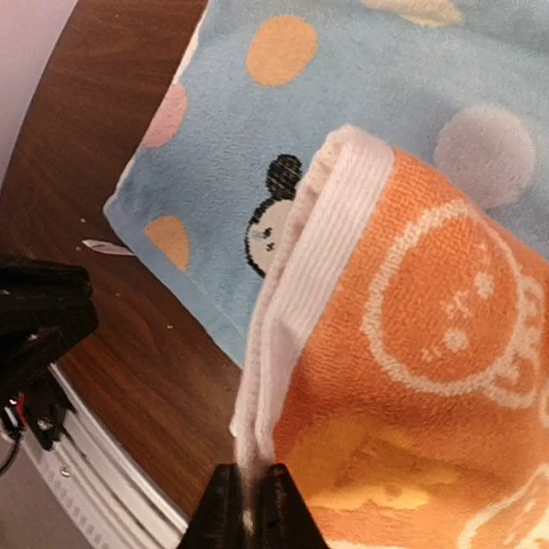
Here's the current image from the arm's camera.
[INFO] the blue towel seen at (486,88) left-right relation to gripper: right
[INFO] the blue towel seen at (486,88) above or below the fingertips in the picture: above
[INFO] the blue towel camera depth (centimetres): 13.4
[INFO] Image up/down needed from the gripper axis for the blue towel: up
